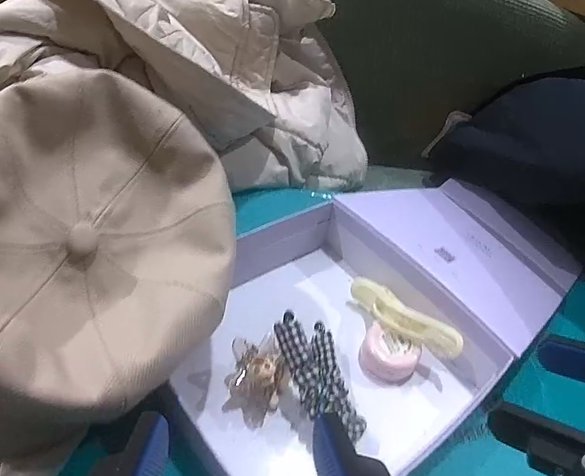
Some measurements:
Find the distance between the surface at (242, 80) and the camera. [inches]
18.4
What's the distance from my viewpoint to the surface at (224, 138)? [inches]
14.9
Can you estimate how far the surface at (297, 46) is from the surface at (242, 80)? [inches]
3.8
